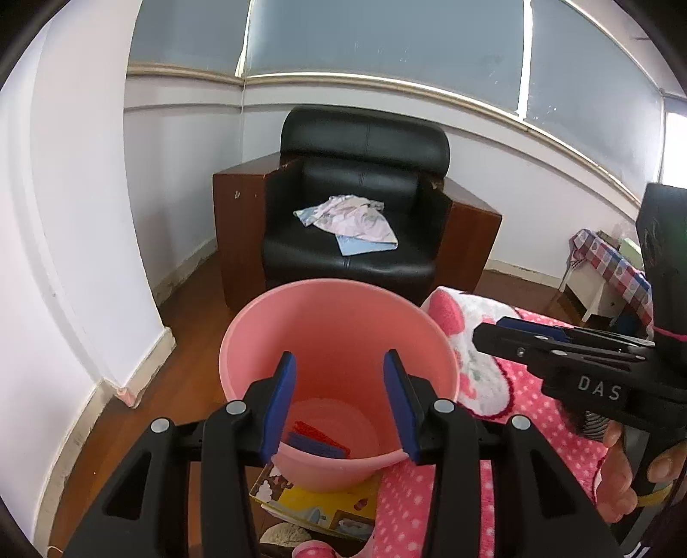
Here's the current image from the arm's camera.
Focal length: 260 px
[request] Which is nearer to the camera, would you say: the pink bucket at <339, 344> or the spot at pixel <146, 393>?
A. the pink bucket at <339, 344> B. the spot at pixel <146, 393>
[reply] A.
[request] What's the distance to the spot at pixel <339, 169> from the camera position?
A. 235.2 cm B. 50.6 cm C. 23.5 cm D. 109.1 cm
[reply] D.
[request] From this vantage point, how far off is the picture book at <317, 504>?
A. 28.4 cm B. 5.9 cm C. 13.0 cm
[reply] A.
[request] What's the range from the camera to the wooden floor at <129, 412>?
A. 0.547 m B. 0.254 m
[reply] A.
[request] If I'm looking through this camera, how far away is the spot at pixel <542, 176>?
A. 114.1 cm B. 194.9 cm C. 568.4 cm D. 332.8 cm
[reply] A.
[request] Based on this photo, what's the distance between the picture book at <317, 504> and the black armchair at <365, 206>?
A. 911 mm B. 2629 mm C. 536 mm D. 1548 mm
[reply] A.
